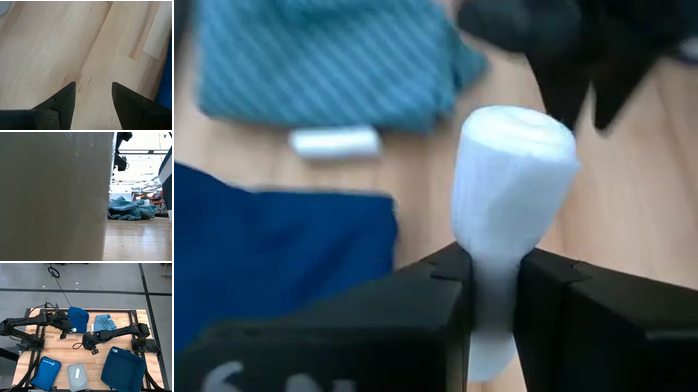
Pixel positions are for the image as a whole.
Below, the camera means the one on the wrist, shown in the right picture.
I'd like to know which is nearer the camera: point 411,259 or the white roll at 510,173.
The white roll at 510,173 sits closer.
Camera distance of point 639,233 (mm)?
Approximately 293 mm.
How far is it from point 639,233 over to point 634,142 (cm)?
Close to 9.6 cm.
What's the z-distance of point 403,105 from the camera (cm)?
Estimated at 31.4 cm.
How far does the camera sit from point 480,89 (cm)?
Point 480,89 sits about 36.9 cm away.
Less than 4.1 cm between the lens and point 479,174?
no
